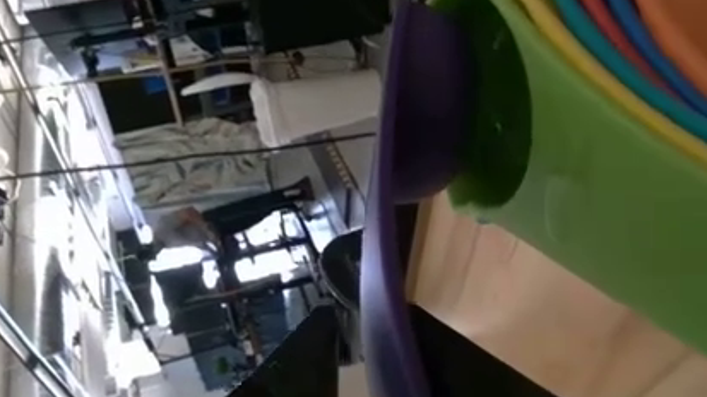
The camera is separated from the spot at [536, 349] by 278 millimeters.
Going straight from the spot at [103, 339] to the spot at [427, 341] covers 4718 millimeters.
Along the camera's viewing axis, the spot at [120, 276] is 4343 millimeters out.
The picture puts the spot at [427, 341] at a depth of 87 millimeters.
